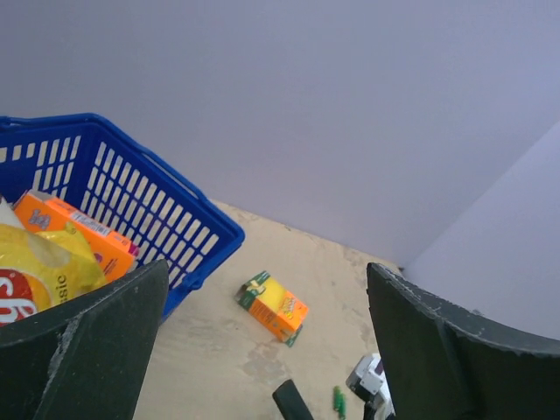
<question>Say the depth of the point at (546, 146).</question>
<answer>35.6 inches</answer>
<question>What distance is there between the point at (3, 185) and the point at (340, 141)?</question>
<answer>25.3 inches</answer>
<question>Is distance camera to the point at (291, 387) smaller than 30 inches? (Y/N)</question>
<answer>Y</answer>
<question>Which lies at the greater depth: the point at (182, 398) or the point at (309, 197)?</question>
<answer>The point at (309, 197)</answer>
